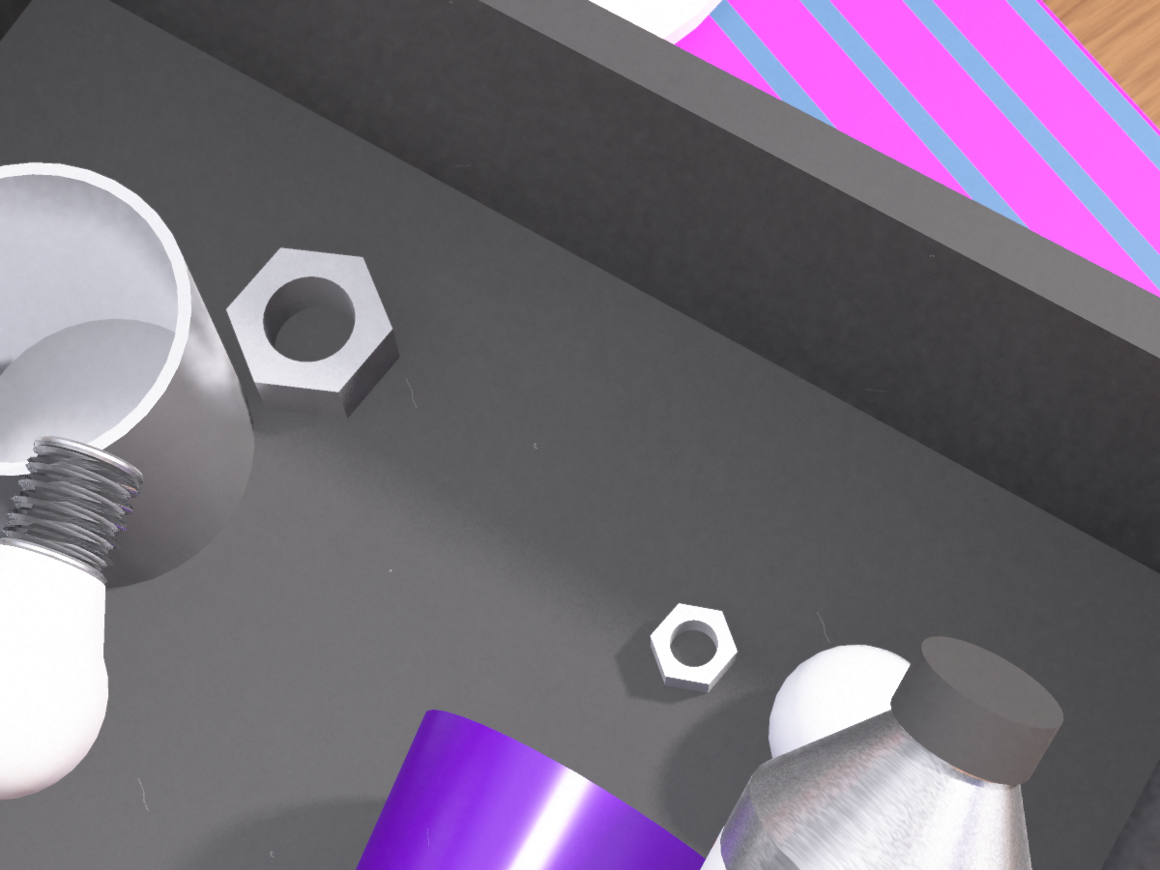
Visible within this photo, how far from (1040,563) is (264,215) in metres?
0.231

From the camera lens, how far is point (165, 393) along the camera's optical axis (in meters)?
0.529

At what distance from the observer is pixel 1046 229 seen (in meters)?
0.640

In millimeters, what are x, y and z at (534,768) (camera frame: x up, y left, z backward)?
(-72, 10, -500)

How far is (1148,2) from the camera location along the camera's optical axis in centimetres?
161.2

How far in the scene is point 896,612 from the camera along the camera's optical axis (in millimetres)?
602

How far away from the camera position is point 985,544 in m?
0.608

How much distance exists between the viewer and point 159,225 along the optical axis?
542 mm

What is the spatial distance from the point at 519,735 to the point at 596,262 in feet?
0.431

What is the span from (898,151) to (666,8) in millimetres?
76

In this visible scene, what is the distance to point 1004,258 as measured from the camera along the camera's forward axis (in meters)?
0.508

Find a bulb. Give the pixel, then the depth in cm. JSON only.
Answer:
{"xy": [56, 609], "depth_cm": 48.8}

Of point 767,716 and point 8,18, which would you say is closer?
point 767,716

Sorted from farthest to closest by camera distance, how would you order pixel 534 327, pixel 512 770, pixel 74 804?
pixel 534 327 > pixel 74 804 > pixel 512 770

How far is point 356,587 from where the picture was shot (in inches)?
23.93

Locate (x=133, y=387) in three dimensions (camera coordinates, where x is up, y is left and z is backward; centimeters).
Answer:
(1.3, 11.9, -62.4)

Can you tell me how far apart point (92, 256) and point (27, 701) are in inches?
5.99

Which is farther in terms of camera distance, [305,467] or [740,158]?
[305,467]
